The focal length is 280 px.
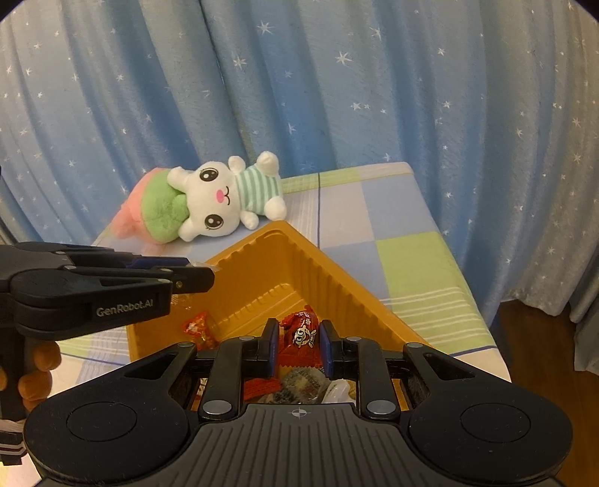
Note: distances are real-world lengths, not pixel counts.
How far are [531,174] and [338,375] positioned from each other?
0.683 m

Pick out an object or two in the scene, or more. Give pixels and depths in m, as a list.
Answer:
- orange tray [339, 278]: 0.233 m
- red packet [301, 337]: 0.129 m
- small red candy [197, 329]: 0.283 m

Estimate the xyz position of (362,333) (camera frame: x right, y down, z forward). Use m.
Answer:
(0.053, 0.061, 0.220)

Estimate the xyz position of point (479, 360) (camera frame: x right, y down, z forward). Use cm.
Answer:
(16.5, 9.2, 20.6)

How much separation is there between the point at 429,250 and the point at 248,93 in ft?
1.498

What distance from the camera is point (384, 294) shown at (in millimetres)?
290

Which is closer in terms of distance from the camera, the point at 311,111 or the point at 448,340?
the point at 448,340

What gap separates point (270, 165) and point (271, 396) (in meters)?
0.333

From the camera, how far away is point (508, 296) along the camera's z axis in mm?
966

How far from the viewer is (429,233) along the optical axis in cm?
34.0

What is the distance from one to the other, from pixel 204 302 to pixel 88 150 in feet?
2.223

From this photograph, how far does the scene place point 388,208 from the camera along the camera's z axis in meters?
0.402

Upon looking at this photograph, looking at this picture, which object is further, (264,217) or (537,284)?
(537,284)

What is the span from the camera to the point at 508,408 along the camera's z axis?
0.046 m

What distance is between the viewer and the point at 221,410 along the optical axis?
56 mm

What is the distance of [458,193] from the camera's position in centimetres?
65.1

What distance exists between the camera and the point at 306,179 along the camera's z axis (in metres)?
0.535
